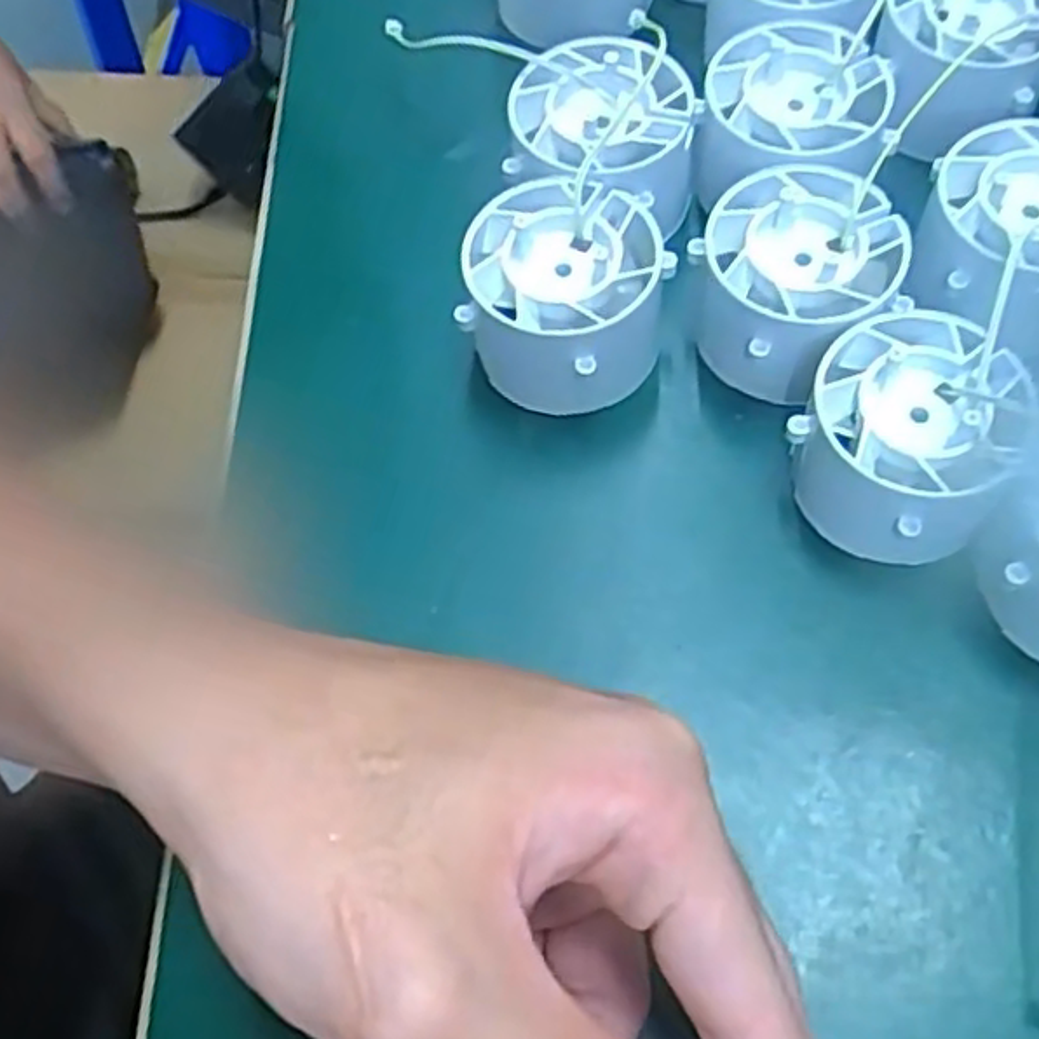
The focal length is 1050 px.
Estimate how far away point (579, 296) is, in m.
0.255
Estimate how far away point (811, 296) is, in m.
0.253
